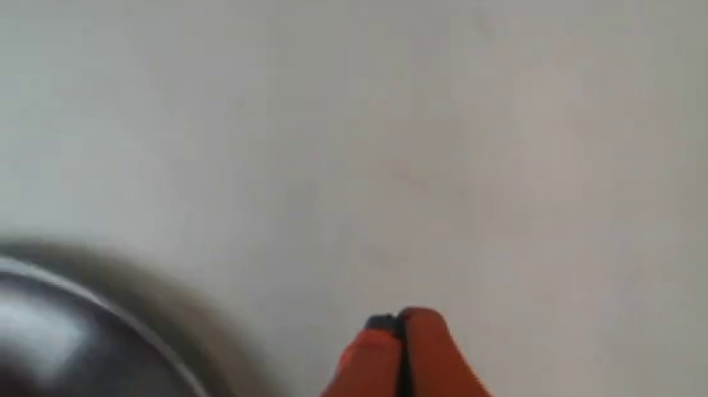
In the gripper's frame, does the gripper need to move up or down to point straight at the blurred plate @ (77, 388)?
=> down
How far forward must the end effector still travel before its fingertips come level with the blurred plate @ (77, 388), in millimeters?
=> 128
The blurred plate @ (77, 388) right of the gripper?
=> no
